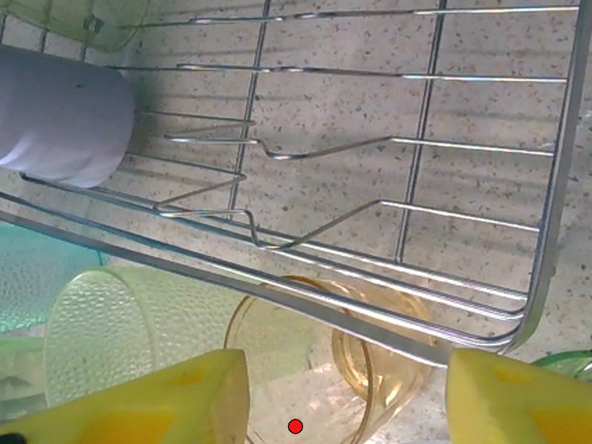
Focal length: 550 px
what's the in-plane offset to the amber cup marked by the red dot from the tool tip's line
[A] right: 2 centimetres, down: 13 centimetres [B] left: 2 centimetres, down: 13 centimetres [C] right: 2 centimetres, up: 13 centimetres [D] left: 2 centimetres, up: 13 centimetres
B
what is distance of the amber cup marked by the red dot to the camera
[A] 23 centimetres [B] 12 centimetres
A
